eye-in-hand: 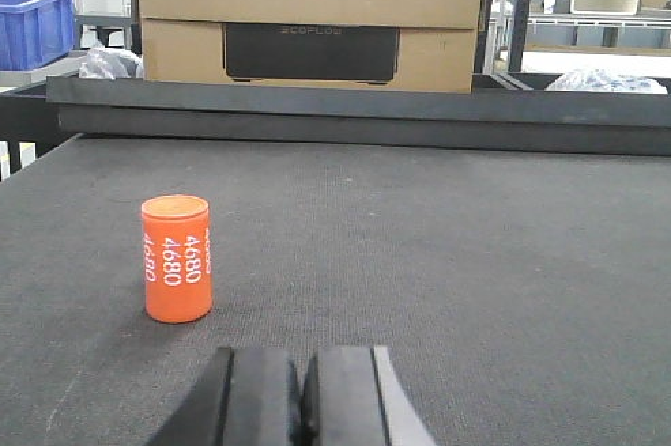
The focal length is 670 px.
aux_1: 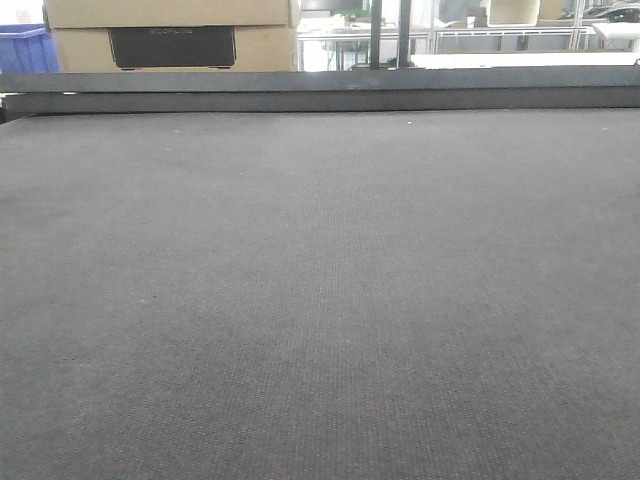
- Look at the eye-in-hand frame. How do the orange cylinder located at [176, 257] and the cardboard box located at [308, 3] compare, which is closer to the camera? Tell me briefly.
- The orange cylinder, it seems.
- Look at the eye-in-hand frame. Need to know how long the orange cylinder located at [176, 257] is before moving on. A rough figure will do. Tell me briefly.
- I'd guess 9 cm.
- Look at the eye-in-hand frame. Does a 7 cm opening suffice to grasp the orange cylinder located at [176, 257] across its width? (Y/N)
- Y
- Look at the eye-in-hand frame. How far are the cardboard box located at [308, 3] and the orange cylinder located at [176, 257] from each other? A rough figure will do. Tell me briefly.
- My estimate is 55 cm.
